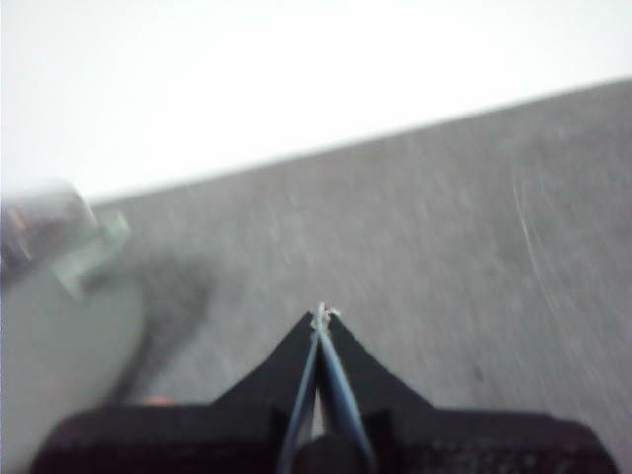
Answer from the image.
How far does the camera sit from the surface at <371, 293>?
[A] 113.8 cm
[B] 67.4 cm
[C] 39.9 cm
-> [C] 39.9 cm
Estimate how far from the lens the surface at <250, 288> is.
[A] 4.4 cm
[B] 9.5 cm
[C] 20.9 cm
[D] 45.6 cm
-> [D] 45.6 cm
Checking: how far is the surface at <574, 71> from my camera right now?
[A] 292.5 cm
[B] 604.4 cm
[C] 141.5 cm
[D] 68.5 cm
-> [D] 68.5 cm
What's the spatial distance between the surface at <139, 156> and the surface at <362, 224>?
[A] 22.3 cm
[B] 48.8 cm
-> [B] 48.8 cm
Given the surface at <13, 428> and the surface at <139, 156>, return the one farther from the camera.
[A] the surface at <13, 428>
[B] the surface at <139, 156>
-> [B] the surface at <139, 156>
